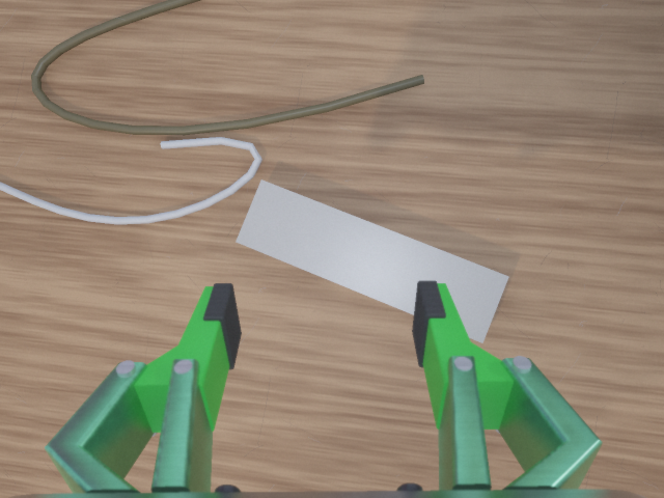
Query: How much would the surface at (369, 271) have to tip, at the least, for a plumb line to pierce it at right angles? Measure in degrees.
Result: 0
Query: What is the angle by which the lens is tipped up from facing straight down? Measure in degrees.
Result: 7
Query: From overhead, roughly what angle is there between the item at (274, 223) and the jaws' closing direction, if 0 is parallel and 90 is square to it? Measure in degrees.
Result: 23
